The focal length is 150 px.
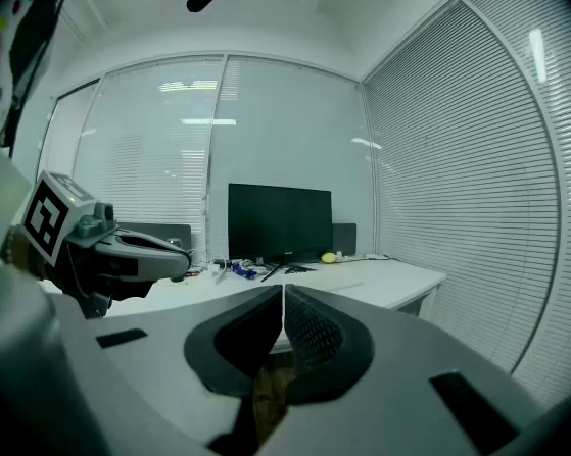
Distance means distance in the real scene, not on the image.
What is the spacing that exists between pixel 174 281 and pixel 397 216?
1412 millimetres

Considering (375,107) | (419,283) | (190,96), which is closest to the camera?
(419,283)

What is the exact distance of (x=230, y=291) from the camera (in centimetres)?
61.0

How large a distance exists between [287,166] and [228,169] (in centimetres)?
38.1

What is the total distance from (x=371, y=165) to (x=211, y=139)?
1231 millimetres

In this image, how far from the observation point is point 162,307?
42.5 cm

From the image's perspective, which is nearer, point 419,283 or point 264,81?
point 419,283

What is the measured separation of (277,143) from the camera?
932 millimetres

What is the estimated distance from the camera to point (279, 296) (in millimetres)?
105

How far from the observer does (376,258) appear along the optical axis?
101.7 cm

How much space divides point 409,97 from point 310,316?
138.3 cm

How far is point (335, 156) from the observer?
1.043m

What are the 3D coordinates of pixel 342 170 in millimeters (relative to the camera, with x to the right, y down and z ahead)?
(431, -423, 1067)

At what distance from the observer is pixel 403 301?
19.06 inches

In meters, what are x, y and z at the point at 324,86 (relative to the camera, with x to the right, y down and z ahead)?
(0.329, -1.179, 0.965)

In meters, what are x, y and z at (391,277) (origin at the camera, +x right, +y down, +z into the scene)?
(0.535, 0.264, 0.687)

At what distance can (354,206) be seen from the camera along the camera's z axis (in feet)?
3.676

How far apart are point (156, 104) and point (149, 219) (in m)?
0.799

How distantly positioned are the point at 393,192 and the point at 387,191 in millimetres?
61

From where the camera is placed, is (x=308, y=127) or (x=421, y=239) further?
(x=308, y=127)

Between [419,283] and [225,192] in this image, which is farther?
[225,192]

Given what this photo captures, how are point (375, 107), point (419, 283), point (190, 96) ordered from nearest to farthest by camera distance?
1. point (419, 283)
2. point (190, 96)
3. point (375, 107)

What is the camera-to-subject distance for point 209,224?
880 millimetres
